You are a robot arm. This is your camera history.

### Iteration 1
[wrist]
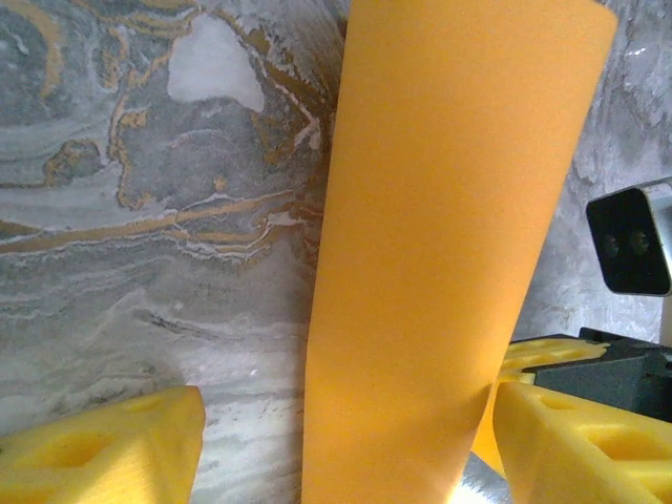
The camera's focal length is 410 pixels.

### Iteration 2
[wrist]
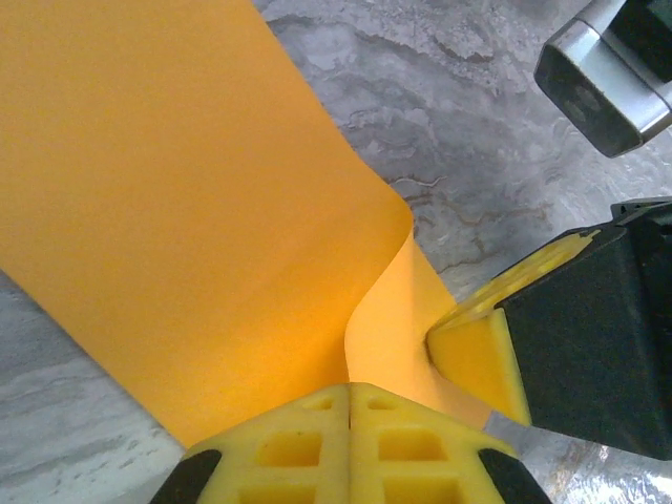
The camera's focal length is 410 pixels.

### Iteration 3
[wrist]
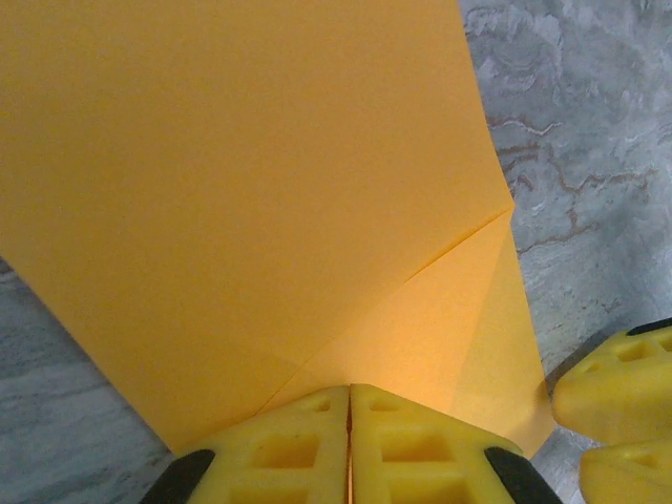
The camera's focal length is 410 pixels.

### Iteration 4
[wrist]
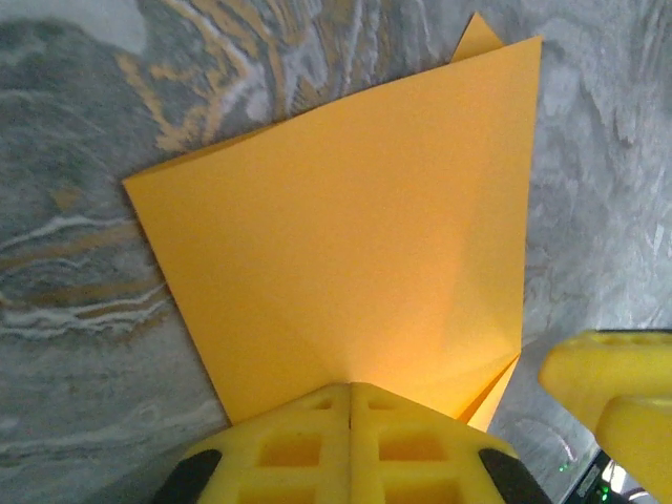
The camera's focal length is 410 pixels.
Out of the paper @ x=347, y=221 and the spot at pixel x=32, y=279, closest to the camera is the spot at pixel x=32, y=279.
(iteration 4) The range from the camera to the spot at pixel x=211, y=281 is 6.2 cm.
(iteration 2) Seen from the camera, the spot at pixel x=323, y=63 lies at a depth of 14.1 cm.
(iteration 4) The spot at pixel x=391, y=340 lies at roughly 9.7 cm from the camera.
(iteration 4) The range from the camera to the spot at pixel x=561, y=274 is 17.1 cm.
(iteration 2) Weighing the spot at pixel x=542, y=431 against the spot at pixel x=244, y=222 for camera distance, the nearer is the spot at pixel x=244, y=222.
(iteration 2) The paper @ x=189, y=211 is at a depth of 11.0 cm.
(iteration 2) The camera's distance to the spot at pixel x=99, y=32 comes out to 10.4 cm.
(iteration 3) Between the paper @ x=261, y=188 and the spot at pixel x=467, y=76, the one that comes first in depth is the paper @ x=261, y=188.
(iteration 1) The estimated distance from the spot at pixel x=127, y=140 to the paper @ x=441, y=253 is 6.4 cm.
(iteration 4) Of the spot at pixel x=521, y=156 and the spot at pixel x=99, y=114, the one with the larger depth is the spot at pixel x=521, y=156.
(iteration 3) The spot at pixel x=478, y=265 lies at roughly 11.2 cm from the camera.
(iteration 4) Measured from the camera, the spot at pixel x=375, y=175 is 7.9 cm away.
